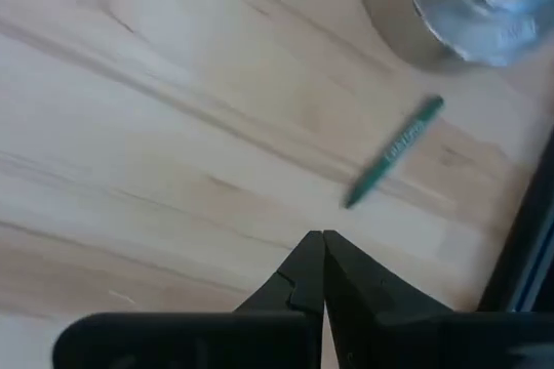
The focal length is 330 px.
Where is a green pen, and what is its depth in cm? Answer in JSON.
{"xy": [402, 142], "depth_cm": 20.3}
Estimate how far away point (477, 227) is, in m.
0.230
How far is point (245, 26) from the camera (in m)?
0.168
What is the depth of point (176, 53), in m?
0.160
